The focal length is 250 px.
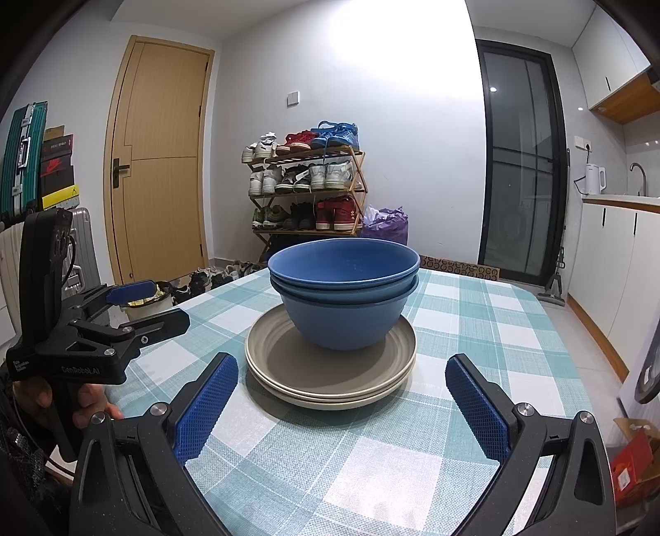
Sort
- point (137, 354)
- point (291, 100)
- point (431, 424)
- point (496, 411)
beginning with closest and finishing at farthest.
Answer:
point (496, 411)
point (137, 354)
point (431, 424)
point (291, 100)

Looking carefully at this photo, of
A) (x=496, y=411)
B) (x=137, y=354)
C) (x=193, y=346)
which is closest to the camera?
(x=496, y=411)

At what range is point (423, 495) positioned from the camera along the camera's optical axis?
13.4 centimetres

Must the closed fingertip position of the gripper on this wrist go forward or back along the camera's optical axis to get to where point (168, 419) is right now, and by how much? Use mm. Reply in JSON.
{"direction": "back", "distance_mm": 71}

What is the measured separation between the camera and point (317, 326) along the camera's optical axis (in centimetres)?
24.2

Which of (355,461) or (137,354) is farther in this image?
(355,461)

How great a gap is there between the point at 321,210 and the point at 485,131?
984mm

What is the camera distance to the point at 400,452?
0.582ft

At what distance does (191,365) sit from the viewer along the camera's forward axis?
0.271 meters

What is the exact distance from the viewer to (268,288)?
1.720 feet

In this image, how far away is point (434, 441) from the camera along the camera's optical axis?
0.185 metres

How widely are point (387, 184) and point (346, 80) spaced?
749mm

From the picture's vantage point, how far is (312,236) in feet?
4.913

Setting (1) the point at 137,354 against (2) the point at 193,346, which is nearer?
(1) the point at 137,354

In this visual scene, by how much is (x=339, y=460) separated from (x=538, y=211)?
6.995 feet

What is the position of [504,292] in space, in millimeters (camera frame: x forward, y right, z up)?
(524, 395, -19)

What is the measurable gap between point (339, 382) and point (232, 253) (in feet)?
6.878

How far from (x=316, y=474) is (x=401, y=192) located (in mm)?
1361

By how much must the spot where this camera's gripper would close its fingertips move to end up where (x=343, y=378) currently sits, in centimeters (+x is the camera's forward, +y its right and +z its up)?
(12.4, 0.0, -6.1)

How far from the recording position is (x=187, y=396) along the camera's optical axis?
0.071 metres

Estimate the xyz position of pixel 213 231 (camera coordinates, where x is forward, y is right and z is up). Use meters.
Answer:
(2.103, -1.193, 0.498)

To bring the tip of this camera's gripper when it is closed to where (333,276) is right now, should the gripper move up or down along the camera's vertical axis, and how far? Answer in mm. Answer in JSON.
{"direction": "up", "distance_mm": 49}

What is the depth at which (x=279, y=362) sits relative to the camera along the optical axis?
0.889 feet

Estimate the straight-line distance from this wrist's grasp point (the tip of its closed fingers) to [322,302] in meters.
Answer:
0.093

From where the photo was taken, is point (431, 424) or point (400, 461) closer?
point (400, 461)

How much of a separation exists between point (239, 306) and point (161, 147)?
6.366ft

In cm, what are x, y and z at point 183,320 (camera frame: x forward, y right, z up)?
(15.2, -11.2, -2.5)
